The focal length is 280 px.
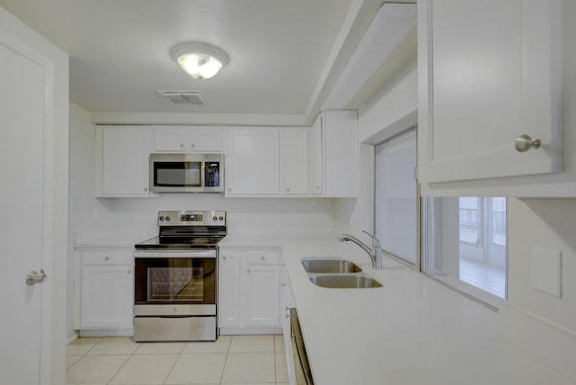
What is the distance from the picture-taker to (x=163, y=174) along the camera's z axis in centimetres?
298

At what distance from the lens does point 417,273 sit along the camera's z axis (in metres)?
1.65

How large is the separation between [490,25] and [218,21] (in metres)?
1.27

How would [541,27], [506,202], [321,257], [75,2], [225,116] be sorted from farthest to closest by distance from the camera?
[225,116] → [321,257] → [75,2] → [506,202] → [541,27]

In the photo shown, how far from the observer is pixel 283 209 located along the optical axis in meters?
3.44

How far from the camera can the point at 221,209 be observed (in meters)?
3.35

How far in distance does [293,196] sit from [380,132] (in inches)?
52.8

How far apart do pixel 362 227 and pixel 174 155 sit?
205 centimetres

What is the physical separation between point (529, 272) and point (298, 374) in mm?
831

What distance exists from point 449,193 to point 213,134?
8.87 ft

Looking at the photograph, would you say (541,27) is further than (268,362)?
No

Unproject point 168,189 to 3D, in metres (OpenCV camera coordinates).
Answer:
(-1.27, -0.04, 2.98)

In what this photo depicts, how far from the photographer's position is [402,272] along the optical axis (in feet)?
5.48

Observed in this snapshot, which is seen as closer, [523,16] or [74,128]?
[523,16]

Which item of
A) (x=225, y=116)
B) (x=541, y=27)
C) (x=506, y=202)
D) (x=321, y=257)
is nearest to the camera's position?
(x=541, y=27)

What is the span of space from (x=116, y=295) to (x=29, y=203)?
60.7 inches

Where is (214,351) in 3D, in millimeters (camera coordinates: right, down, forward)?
(-635, 1369, 2436)

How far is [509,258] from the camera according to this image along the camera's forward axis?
92 cm

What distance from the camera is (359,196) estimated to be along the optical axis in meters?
2.43

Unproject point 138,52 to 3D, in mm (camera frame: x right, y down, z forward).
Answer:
(-925, -863, 1720)

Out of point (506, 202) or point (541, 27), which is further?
point (506, 202)

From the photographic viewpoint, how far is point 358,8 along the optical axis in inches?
47.6

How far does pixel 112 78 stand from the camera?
82.1 inches
